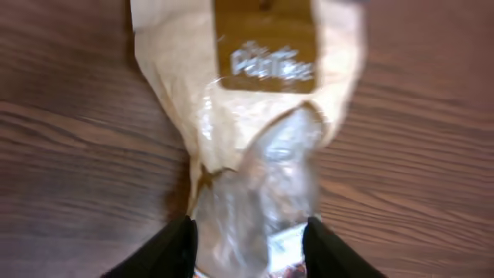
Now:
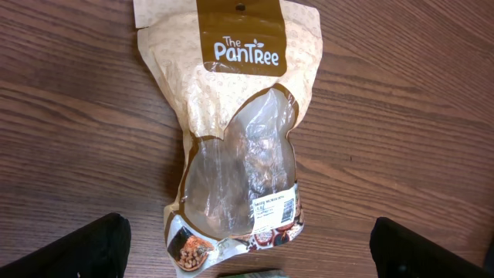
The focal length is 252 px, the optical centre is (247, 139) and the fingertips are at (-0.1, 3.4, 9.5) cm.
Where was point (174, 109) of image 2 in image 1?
[179, 131]
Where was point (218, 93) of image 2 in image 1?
[235, 116]
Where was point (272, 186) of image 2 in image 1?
[291, 219]
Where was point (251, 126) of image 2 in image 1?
[272, 152]
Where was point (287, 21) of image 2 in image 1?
[323, 23]
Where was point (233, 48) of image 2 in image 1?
[255, 59]
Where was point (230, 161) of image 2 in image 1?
[244, 195]
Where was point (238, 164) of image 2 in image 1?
[254, 197]
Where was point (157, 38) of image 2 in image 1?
[159, 45]
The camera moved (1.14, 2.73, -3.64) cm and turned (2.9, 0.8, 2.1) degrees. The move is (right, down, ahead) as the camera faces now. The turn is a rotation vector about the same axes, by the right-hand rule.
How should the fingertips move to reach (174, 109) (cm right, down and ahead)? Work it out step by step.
In image 1: (179, 131)
Lens distortion: small
Without the rotation = (179, 131) rotated by (-2.9, -0.8, -2.1) degrees = (175, 146)
Parallax in y = 146 - 109 = 37 px
Pixels from centre = 146 - 139 = 7 px
Depth = (focal length * move down - pixels from centre * move ahead) / parallax = (252 * 2.73 - 7 * (-3.64)) / 37 = (687.96 - (-25.48)) / 37 = 713.44 / 37 = 19.3 cm
Right of the camera = (x - centre x) * depth / focal length = (174 - 247) * 19.3 / 252 = -5.6 cm
Down from the camera = (y - centre y) * depth / focal length = (109 - 139) * 19.3 / 252 = -2.3 cm
Offset = (right, down, depth) - fingertips = (-5.6, -2.3, 19.3) - (-0.1, 3.4, 9.5) = (-5.5, -5.7, 9.8) cm
Between the fingers? no
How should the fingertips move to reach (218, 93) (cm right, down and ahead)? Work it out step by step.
In image 1: (235, 116)
Lens distortion: small
Without the rotation = (235, 116) rotated by (-2.9, -0.8, -2.1) degrees = (231, 129)
Parallax in y = 129 - 93 = 36 px
Pixels from centre = 129 - 139 = -10 px
Depth = (focal length * move down - pixels from centre * move ahead) / parallax = (252 * 2.73 - (-10) * (-3.64)) / 36 = (687.96 - 36.4) / 36 = 651.56 / 36 = 18.1 cm
Right of the camera = (x - centre x) * depth / focal length = (218 - 247) * 18.1 / 252 = -2.1 cm
Down from the camera = (y - centre y) * depth / focal length = (93 - 139) * 18.1 / 252 = -3.3 cm
Offset = (right, down, depth) - fingertips = (-2.1, -3.3, 18.1) - (-0.1, 3.4, 9.5) = (-2.0, -6.7, 8.6) cm
Between the fingers? no
